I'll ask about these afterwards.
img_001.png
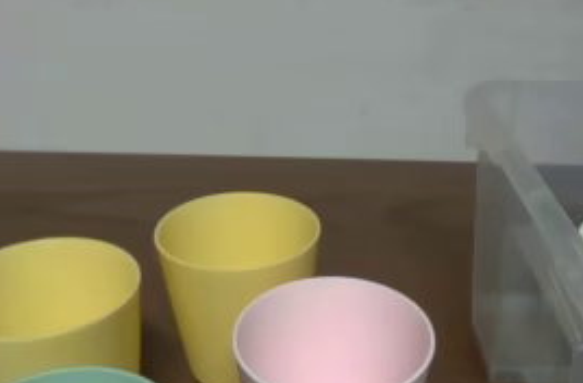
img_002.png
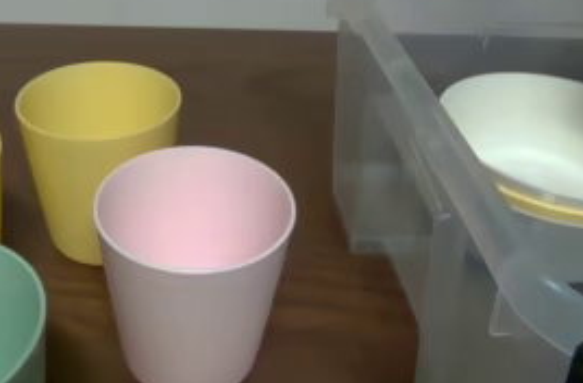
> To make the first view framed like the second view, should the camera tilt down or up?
down
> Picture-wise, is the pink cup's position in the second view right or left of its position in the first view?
left
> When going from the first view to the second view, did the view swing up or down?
down
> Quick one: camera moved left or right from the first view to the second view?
right
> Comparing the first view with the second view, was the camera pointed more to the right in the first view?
no
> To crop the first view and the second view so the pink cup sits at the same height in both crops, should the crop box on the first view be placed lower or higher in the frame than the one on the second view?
lower
